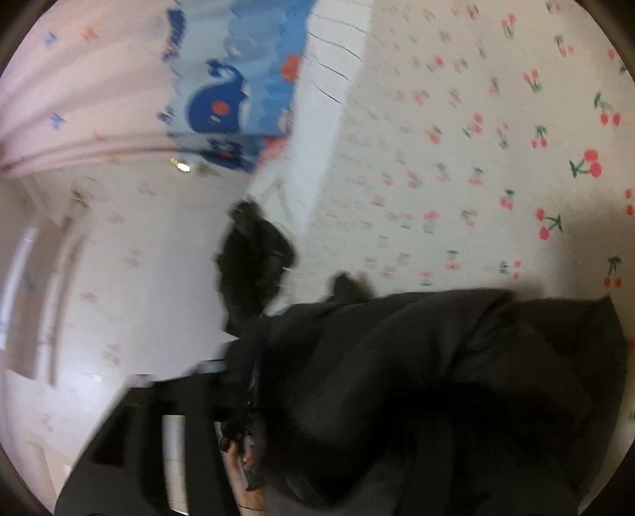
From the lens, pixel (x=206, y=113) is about 68.4 cm away.
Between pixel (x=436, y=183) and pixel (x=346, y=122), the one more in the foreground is pixel (x=436, y=183).
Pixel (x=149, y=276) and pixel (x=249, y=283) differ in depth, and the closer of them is pixel (x=249, y=283).
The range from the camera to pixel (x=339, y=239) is 38.8 cm.
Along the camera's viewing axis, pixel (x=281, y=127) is 75.0 cm out.
